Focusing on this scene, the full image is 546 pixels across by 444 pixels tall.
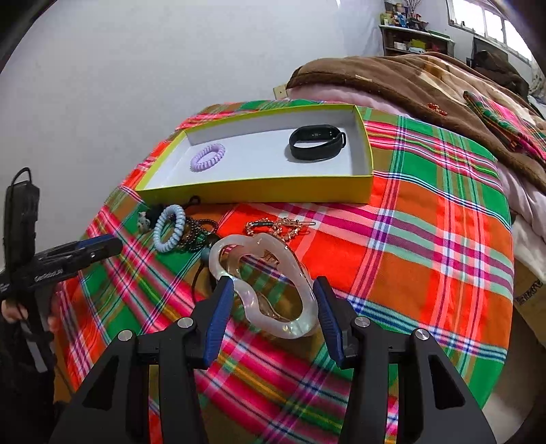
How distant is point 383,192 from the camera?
6.86 inches

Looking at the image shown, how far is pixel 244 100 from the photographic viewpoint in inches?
38.34

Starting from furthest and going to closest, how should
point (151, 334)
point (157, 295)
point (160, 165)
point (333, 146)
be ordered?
point (160, 165) > point (333, 146) > point (157, 295) > point (151, 334)

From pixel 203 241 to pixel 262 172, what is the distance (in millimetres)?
100

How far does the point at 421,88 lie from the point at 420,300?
1.778ft

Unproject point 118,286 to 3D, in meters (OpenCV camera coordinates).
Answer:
(-0.178, 0.066, 0.192)

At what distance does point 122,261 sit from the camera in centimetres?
21.2

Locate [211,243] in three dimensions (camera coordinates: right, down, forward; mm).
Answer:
(-54, 12, 187)

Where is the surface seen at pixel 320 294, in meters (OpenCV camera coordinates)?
(0.026, 0.034, 0.103)

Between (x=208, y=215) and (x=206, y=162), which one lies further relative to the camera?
(x=206, y=162)

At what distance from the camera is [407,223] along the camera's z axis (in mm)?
149

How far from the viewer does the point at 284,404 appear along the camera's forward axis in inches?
3.92

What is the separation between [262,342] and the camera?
13.0cm

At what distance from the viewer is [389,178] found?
0.595ft

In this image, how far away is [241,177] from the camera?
9.19 inches

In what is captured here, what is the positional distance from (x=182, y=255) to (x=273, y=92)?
1.189m

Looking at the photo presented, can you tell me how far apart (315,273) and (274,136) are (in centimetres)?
20.6

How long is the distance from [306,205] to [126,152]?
3.061 ft

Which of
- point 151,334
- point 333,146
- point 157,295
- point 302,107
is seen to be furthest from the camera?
point 302,107

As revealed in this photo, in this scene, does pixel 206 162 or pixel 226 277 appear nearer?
pixel 226 277

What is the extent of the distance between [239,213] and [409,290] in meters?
0.164

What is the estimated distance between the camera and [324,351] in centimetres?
11.6

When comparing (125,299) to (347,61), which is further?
(347,61)
